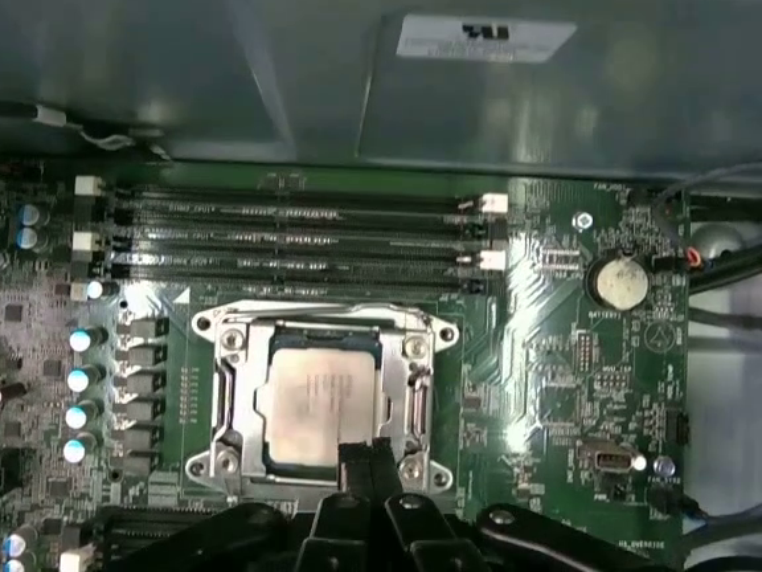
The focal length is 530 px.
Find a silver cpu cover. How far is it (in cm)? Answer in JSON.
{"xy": [352, 379], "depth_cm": 19.5}
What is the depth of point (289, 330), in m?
0.200
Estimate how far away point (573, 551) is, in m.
0.098
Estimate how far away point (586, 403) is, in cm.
20.4
